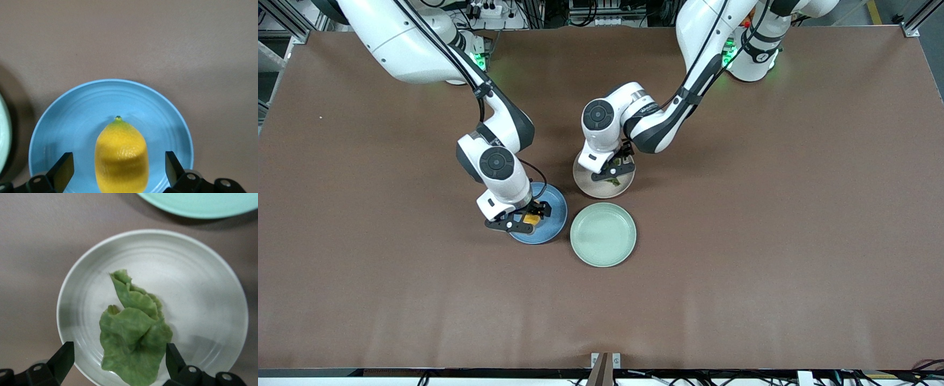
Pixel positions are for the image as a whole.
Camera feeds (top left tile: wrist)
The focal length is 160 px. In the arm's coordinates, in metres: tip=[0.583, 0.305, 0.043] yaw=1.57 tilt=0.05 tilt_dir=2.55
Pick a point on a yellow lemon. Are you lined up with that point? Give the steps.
Yellow lemon: at (121, 155)
Spot straight below the gripper: (119, 153)
Gap right in the image ≈ 0.002 m
Gap up in the image ≈ 0.007 m
Image right, in the arm's axes = (cos(yaw), sin(yaw)) = (cos(1.57), sin(1.57)) = (0.001, 1.000)
Image up, in the arm's axes = (-sin(yaw), cos(yaw)) = (-1.000, 0.001)
Move = gap right × image right + gap up × image up = 0.002 × (0.001, 1.000) + 0.007 × (-1.000, 0.001) = (-0.007, 0.002) m
New position = tip + move = (0.583, 0.305) + (-0.007, 0.002) = (0.576, 0.307) m
Length of the move = √((-0.007)² + 0.002²) = 0.007 m
Lined up (within 0.02 m)? 0.007 < 0.02, so yes
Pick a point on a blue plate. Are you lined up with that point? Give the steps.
Blue plate: at (60, 124)
Spot straight below the gripper: (119, 153)
Gap right in the image ≈ -0.070 m
Gap up in the image ≈ 0.026 m
Image right, in the arm's axes = (cos(yaw), sin(yaw)) = (cos(1.57), sin(1.57)) = (0.001, 1.000)
Image up, in the arm's axes = (-sin(yaw), cos(yaw)) = (-1.000, 0.001)
Move = gap right × image right + gap up × image up = -0.070 × (0.001, 1.000) + 0.026 × (-1.000, 0.001) = (-0.026, -0.070) m
New position = tip + move = (0.583, 0.305) + (-0.026, -0.070) = (0.557, 0.235) m
Length of the move = √((-0.026)² + (-0.070)²) = 0.075 m
Lined up (within 0.02 m)? 0.075 ≥ 0.02, so no
